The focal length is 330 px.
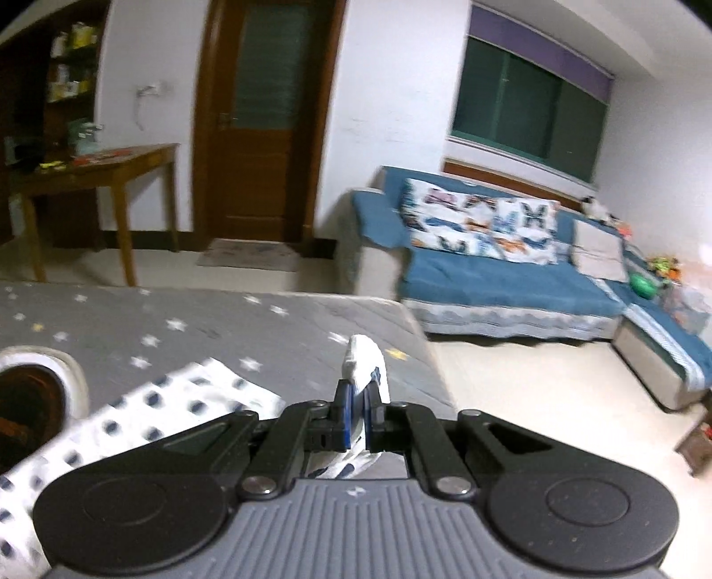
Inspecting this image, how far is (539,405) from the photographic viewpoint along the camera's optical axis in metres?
1.304

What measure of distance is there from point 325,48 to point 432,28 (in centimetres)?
68.0

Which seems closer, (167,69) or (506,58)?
(167,69)

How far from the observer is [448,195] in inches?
72.70

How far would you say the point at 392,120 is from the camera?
70.27 inches

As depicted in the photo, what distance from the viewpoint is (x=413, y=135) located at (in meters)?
1.846

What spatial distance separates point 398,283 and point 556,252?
4.745 feet

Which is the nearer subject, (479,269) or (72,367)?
(72,367)

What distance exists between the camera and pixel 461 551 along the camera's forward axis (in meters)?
0.040

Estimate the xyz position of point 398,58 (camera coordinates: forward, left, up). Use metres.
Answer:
(1.560, -0.265, 1.505)

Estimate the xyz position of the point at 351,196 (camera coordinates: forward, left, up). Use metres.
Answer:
(1.777, 0.016, 0.623)

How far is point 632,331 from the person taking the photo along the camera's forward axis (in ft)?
5.199

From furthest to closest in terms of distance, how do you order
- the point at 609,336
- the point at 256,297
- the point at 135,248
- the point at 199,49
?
1. the point at 135,248
2. the point at 609,336
3. the point at 199,49
4. the point at 256,297

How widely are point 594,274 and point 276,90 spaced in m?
2.567

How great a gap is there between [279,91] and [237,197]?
2.631ft

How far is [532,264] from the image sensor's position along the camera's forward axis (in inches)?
73.16

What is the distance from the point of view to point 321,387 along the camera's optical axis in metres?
0.387

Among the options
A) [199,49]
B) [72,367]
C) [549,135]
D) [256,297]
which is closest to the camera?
[72,367]

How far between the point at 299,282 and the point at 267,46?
1.615 m

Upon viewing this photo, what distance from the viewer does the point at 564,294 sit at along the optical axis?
5.218ft

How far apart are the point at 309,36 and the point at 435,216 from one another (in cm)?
147.1

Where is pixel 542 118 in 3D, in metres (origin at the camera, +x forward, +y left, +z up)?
(2.349, -1.764, 1.779)
